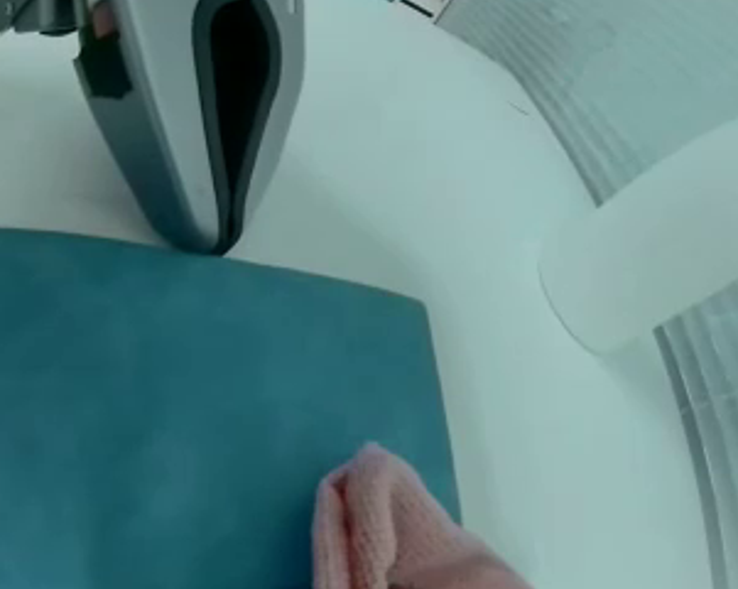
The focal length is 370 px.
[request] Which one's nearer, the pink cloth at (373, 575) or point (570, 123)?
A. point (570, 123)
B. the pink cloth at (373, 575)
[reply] B
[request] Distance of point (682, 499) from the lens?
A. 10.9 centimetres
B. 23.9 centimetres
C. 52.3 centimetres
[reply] B
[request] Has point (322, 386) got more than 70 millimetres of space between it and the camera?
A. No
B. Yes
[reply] B
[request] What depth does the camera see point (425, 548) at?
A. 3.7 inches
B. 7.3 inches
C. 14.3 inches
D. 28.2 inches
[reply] A
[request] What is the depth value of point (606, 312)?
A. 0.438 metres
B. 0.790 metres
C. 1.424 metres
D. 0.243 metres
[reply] D
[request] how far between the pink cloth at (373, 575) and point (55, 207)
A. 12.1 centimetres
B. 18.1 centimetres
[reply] B
